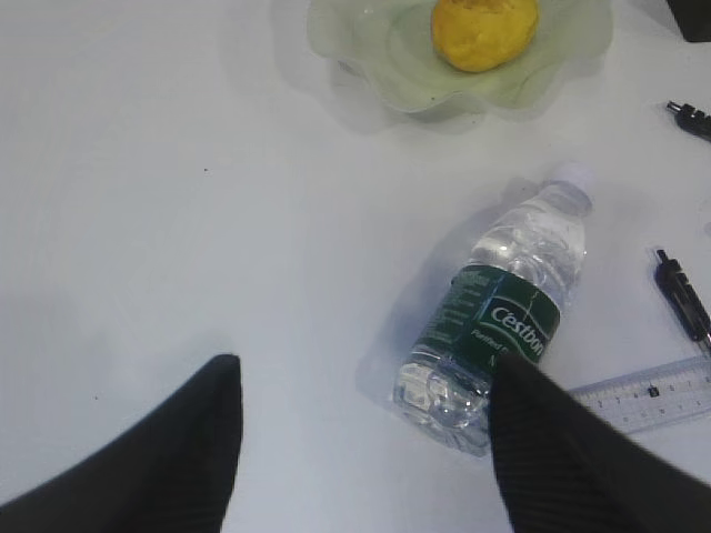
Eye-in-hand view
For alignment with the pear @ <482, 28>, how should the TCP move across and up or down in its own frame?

3.2 inches right and 3.1 inches up

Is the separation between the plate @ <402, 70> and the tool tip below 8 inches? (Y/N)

N

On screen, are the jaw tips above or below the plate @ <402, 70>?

below

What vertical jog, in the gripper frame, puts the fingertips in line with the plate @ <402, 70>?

1.9 inches up

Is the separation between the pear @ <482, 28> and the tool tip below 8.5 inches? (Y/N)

N

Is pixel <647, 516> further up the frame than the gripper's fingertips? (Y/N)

N

